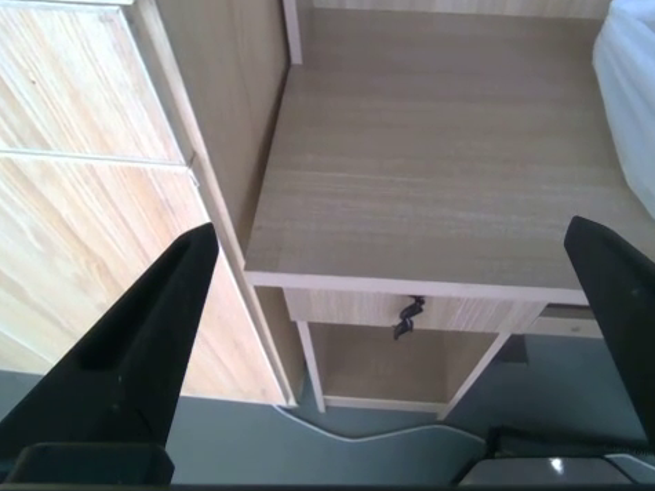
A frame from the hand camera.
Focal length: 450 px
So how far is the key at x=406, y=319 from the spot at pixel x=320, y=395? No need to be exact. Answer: 495 mm
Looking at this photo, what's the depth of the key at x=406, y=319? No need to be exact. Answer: 458 mm
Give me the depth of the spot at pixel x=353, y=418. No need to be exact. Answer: 1013 mm
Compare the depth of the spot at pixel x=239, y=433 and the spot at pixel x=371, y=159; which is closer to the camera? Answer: The spot at pixel x=371, y=159
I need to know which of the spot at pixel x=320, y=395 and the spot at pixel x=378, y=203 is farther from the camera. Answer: The spot at pixel x=320, y=395
